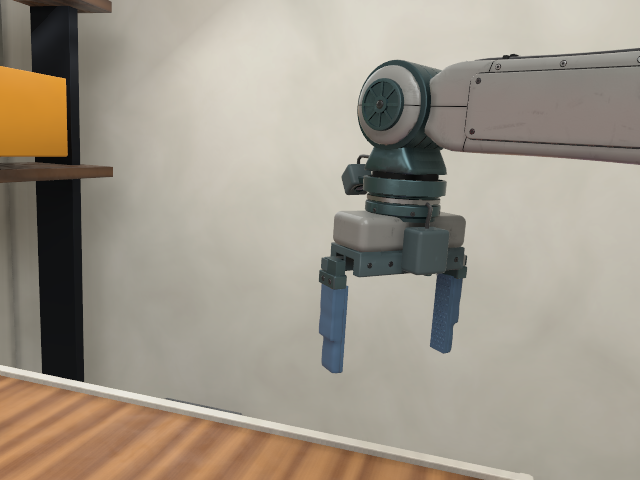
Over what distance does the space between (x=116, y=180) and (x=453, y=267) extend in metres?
1.86

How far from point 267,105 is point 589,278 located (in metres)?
1.21

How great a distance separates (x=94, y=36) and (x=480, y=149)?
2.02 meters

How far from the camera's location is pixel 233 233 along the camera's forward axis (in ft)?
6.39

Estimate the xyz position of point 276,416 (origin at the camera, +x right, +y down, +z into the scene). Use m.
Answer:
(-0.168, 0.681, 2.015)

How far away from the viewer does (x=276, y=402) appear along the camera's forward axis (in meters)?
2.01

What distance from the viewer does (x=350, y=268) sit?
1.416 ft

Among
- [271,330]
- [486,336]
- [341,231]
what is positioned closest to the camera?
[341,231]

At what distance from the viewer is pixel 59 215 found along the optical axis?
1.76m

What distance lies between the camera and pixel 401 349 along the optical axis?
72.34 inches

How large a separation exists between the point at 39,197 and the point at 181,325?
69.6cm

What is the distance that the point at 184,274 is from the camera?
6.668 ft

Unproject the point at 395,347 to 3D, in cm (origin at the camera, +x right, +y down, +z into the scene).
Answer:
(26.6, 37.9, 184.2)

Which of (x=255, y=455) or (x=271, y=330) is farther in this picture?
(x=271, y=330)

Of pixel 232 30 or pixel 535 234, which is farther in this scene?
pixel 232 30

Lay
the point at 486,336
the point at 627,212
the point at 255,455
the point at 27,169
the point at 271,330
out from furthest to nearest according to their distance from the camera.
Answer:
1. the point at 271,330
2. the point at 486,336
3. the point at 627,212
4. the point at 27,169
5. the point at 255,455

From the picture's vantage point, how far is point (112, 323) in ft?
7.09

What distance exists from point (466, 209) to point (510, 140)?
1.40 meters

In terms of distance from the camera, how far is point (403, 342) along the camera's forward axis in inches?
72.11

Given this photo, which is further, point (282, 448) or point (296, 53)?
point (296, 53)

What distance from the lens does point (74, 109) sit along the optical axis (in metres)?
1.70

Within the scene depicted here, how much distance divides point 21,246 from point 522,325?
2023mm

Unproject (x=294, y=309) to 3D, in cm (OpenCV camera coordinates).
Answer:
(-9.4, 25.6, 192.7)
